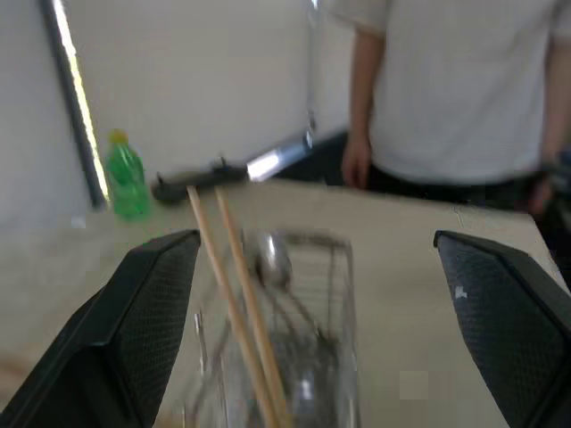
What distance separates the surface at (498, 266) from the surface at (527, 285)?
0.3 in.

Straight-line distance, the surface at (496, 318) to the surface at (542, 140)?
38.7 in.

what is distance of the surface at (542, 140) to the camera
33.2 in.

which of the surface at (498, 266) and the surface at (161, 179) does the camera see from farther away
The surface at (161, 179).

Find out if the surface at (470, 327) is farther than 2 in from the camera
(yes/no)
Yes.

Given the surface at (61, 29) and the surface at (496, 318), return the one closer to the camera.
The surface at (496, 318).

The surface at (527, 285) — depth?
2.6 in.

